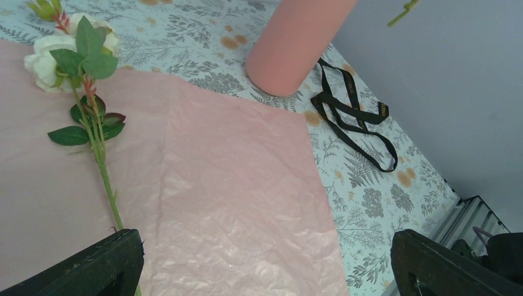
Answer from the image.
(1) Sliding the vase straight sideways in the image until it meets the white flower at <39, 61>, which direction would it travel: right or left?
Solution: left
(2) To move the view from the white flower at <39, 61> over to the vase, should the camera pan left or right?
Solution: right
